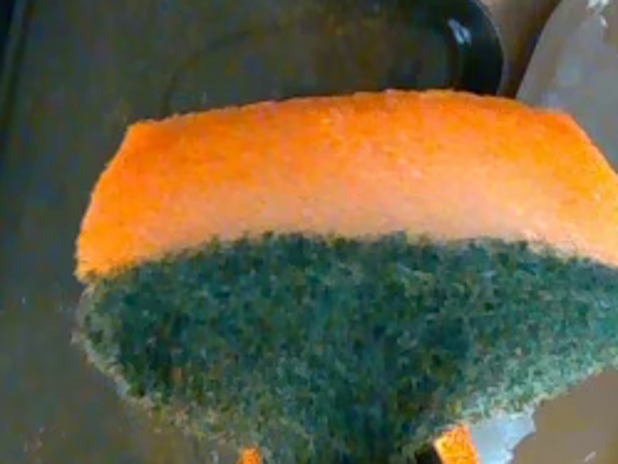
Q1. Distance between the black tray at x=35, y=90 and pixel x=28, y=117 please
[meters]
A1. about 0.011 m

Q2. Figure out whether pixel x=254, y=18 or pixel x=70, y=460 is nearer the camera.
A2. pixel x=254, y=18

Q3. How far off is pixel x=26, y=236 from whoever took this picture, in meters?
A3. about 0.329 m

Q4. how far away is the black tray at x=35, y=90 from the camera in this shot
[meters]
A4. about 0.314 m

